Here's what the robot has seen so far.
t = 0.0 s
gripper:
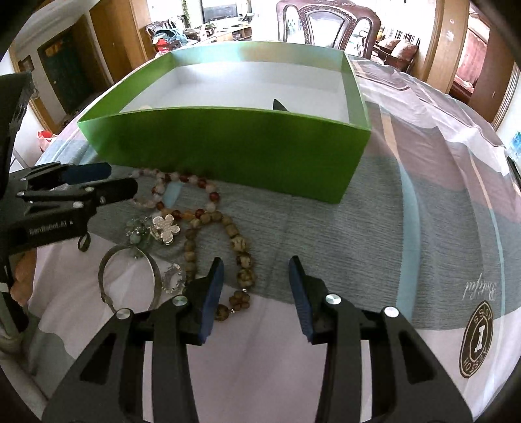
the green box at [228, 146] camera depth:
12.8 cm
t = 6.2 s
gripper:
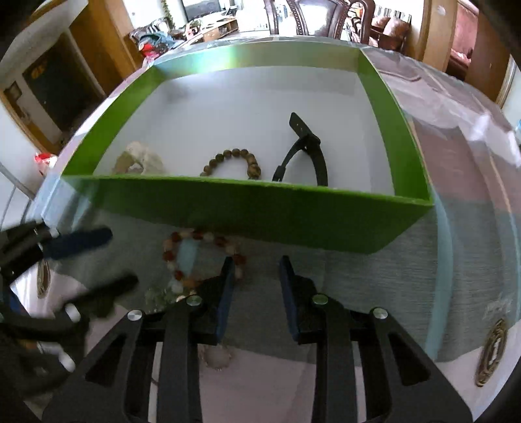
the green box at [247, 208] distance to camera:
9.8 cm
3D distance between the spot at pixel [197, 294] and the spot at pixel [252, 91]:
24.3 cm
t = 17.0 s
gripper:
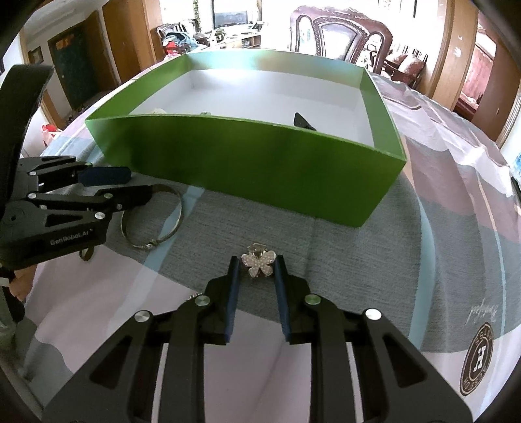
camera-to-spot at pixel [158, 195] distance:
16.5 cm
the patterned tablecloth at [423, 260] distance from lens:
12.0 cm
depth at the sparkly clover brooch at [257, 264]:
12.1 cm
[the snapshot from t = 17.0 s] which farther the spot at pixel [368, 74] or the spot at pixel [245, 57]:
The spot at pixel [245, 57]
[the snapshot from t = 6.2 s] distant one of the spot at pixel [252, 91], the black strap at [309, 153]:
The spot at pixel [252, 91]
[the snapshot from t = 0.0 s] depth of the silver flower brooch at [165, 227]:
13.5 cm
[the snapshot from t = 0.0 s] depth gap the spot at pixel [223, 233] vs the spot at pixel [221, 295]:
2.2 cm
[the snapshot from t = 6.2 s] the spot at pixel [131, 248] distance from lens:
15.4 cm
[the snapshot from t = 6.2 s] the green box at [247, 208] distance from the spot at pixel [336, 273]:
7.6 cm
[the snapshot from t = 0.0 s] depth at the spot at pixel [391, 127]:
20.3 cm
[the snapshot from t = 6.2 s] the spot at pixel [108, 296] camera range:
8.4 cm
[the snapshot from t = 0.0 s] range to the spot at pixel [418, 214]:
13.3 cm
